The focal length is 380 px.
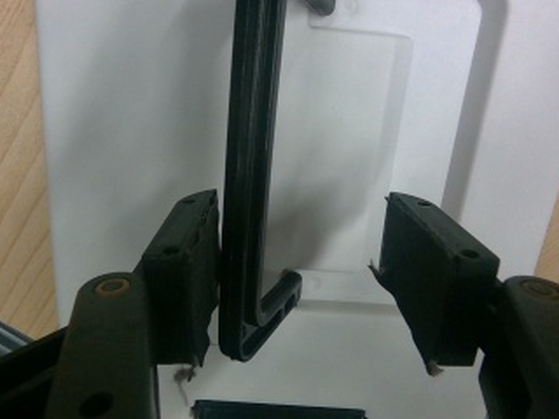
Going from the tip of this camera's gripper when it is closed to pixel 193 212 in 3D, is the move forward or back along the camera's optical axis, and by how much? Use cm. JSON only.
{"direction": "back", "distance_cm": 2.6}

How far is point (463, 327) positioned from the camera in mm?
76

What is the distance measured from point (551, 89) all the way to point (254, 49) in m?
0.109

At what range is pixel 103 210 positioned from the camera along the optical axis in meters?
0.136

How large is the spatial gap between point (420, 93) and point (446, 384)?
0.115 metres

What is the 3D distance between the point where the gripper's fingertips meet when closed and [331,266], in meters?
0.035

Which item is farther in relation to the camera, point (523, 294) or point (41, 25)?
point (41, 25)

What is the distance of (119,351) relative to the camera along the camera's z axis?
54 mm

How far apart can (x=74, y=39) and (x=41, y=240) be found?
85mm

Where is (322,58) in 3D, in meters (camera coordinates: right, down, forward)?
(0.014, -0.050, 0.125)

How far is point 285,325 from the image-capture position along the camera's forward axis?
14.7cm

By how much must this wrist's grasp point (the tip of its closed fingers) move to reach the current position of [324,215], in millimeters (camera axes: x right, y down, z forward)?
(10, -5, 25)

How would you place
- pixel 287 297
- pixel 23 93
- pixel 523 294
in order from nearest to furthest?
1. pixel 523 294
2. pixel 287 297
3. pixel 23 93

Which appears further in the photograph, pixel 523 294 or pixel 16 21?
pixel 16 21

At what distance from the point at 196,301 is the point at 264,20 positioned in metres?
0.056

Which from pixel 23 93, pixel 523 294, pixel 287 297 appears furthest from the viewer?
pixel 23 93

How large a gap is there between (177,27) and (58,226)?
82mm

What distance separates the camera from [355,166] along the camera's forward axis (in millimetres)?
135

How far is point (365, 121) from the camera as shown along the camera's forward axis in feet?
0.432

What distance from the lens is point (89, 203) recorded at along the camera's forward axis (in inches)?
5.31

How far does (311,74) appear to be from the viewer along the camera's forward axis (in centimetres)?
12.7

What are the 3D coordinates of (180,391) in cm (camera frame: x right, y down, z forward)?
(-4.1, 7.5, 15.3)

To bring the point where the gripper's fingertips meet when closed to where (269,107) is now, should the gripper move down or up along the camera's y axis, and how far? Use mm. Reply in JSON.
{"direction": "up", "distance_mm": 28}

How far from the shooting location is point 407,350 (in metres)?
0.150

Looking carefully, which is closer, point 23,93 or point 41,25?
point 41,25

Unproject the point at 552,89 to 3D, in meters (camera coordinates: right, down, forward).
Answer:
(0.090, -0.039, 0.127)

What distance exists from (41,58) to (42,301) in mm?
105
